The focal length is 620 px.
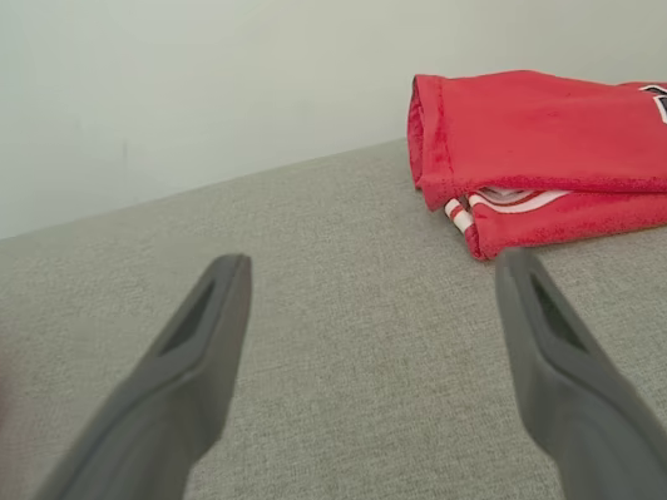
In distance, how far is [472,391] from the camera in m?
0.23

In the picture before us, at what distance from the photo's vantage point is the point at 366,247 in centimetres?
33.5

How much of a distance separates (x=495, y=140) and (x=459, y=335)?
13.9 cm

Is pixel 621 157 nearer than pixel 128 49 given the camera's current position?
Yes

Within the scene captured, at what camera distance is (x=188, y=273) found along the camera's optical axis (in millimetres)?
353

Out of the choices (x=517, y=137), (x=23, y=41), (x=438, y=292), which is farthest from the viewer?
(x=23, y=41)

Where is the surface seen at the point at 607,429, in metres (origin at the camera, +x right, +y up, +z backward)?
(0.033, -0.022, -0.071)

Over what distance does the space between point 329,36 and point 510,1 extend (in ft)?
0.61

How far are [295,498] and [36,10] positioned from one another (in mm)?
537

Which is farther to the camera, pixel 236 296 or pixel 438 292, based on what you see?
pixel 438 292

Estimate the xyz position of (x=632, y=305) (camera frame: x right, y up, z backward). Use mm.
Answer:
(130, -24, -253)

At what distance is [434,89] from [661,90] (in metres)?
0.14

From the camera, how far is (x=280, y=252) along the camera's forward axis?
1.154 ft

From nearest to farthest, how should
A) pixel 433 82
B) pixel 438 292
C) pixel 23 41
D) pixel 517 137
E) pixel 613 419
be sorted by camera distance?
pixel 613 419 → pixel 438 292 → pixel 517 137 → pixel 433 82 → pixel 23 41

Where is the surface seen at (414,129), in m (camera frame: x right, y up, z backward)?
(0.054, 0.079, -0.398)

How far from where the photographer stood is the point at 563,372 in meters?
0.08

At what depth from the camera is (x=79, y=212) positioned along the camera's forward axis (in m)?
0.67

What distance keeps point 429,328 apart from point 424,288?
0.03 metres

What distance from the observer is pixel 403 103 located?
63.6 cm

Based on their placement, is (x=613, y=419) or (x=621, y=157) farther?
(x=621, y=157)

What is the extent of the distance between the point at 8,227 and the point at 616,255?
61.3 centimetres

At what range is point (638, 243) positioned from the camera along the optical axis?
285 millimetres

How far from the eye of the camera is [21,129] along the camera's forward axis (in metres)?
0.63
